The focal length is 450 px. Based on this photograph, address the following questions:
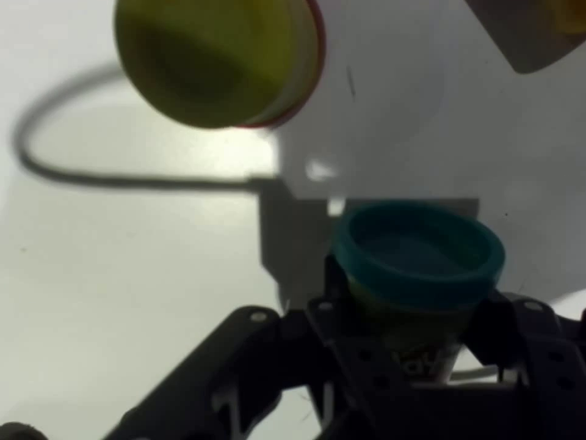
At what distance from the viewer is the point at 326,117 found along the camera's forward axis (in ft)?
0.501

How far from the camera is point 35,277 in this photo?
0.181m

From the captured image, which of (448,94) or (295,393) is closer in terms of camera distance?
(448,94)

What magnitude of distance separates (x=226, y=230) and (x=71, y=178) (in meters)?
0.058

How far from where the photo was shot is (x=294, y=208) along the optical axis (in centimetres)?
16.5

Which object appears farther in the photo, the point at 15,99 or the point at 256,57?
the point at 15,99

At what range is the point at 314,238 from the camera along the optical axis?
16.9 centimetres

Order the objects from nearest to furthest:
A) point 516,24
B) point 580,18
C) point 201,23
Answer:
point 201,23 → point 580,18 → point 516,24

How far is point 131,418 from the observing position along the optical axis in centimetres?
8.6

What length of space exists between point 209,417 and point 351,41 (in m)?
0.117

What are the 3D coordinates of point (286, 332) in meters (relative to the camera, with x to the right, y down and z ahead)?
(-0.002, 0.030, 0.120)

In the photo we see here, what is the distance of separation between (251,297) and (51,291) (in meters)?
0.079

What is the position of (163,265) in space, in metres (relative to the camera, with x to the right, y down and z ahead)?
(-0.050, 0.018, 0.176)

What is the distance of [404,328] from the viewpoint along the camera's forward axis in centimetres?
12.6

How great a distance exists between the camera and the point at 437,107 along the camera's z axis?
14.9 centimetres

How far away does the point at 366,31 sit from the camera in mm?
142
